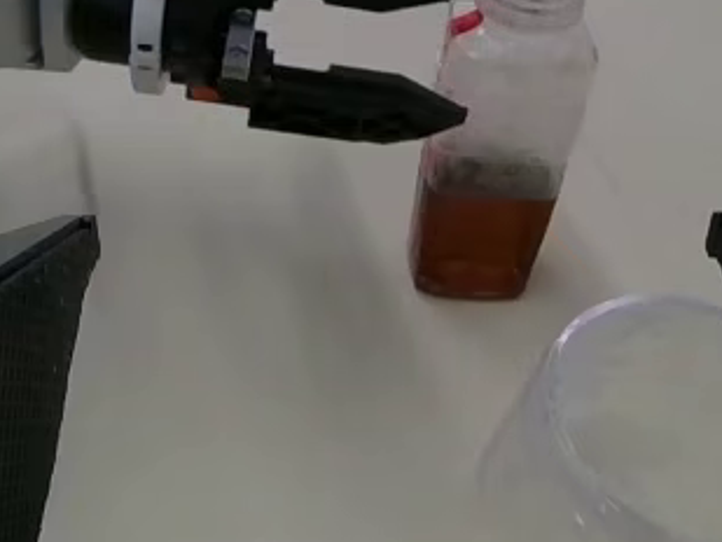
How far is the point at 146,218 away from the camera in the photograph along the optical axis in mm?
418

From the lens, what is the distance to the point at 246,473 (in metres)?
0.341

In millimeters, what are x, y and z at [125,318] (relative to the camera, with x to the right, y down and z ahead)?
(-96, 19, 379)

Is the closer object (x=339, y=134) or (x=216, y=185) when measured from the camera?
(x=339, y=134)

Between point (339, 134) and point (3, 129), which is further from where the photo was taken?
point (3, 129)

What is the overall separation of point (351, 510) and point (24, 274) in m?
0.269

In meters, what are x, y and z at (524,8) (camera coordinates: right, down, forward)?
(0.054, -0.087, 0.304)

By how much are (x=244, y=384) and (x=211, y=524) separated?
58 mm

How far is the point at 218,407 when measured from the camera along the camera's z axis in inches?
14.07

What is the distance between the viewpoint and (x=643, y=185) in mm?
461

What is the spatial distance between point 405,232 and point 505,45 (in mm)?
134

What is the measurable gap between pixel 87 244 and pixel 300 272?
0.306m

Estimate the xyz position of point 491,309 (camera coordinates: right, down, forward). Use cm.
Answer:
(5.5, 1.5, 40.3)

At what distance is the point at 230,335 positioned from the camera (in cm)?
38.1

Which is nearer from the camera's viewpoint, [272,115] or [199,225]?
[272,115]

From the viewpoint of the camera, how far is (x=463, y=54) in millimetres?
316

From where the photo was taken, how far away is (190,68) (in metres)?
0.313

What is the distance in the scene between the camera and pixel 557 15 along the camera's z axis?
1.008ft

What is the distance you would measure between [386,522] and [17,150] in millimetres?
250

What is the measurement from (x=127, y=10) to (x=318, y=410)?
0.538 ft

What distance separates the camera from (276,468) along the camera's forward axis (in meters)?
0.343
